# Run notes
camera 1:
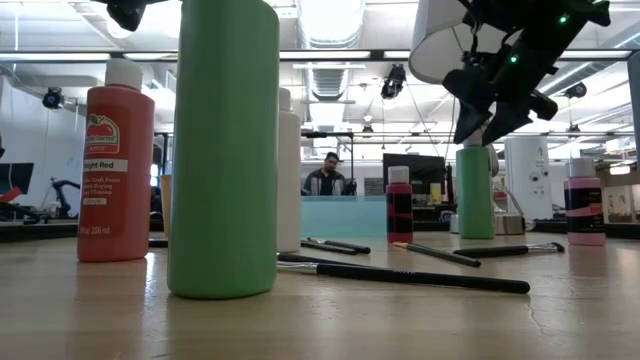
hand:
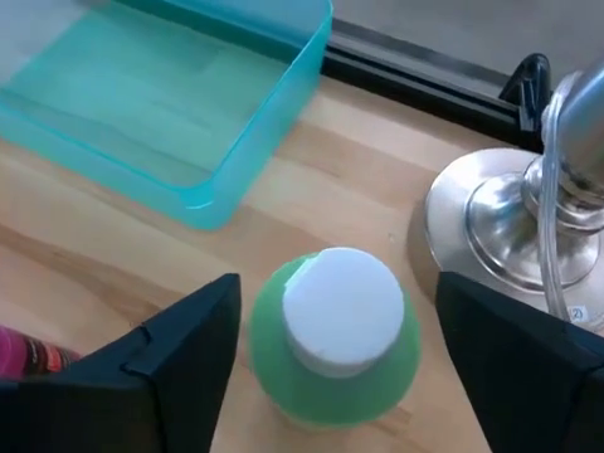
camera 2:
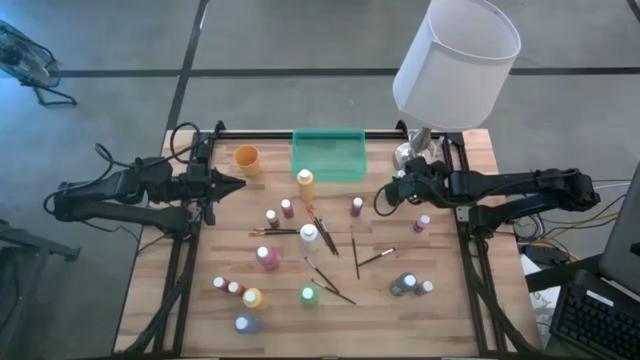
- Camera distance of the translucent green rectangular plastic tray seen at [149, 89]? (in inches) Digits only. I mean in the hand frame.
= 13.2
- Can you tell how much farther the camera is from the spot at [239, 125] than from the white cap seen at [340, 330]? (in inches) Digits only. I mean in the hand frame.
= 9.1
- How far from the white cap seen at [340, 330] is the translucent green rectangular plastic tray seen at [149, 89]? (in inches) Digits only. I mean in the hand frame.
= 12.3
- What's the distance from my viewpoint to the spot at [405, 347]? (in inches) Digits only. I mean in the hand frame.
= 4.2
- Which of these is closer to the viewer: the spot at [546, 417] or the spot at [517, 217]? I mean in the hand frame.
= spot at [546, 417]
